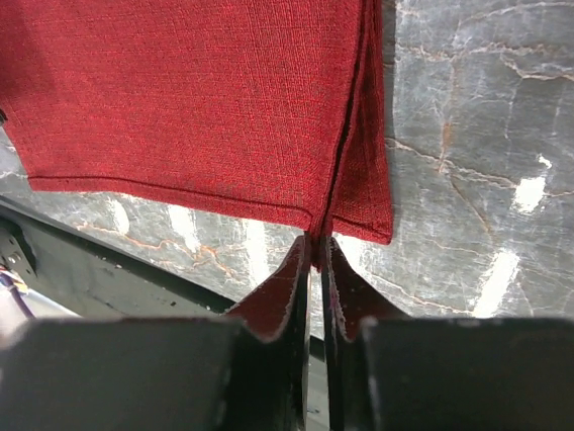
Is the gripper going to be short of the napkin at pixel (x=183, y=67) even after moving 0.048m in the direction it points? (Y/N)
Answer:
Y
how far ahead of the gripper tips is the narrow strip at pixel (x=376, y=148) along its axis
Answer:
29mm
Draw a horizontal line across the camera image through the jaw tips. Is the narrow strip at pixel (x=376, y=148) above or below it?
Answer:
Above
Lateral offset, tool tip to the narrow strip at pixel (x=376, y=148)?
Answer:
Right 23mm
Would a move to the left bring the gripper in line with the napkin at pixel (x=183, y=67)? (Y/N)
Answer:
Y
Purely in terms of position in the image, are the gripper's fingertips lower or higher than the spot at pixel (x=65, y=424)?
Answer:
Higher
